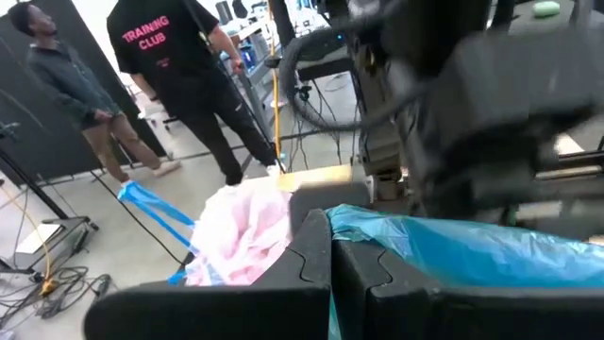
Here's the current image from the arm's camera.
closest to lens, the point at (120,263) or the point at (432,187):
the point at (432,187)
farther object (the point at (0,248) | the point at (181,29)):
the point at (0,248)
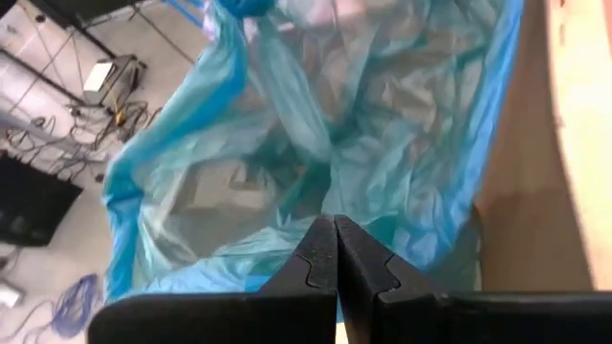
closest to lens, the point at (48,299) or the point at (76,185):
the point at (48,299)
farther object (the point at (2,167) | the point at (61,128)):
the point at (61,128)
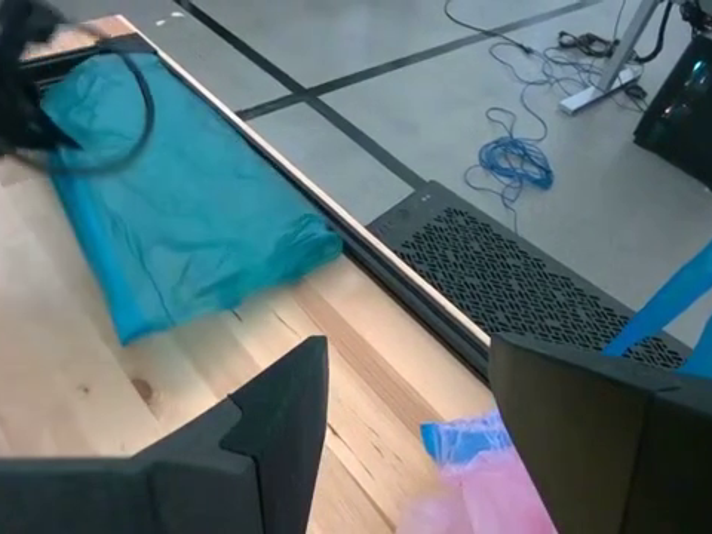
closest to lens, the point at (585,239) or the point at (567,387):
the point at (567,387)
farther object (the point at (503,261) | the point at (346,137)):
the point at (346,137)
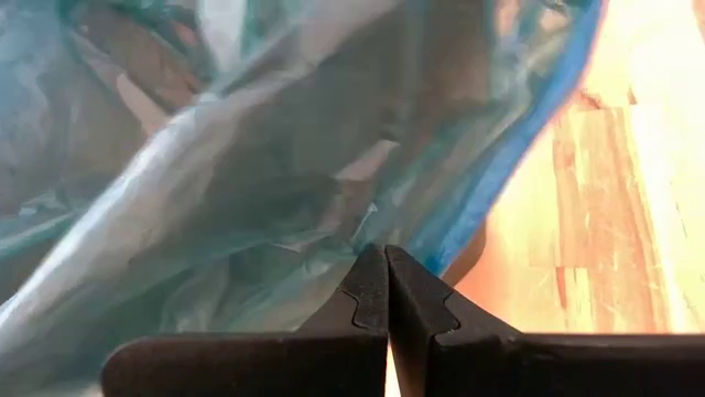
closest to lens, the point at (611,36) or the point at (671,121):
the point at (671,121)
farther object (the point at (524,250) | the point at (372,321)):
the point at (524,250)
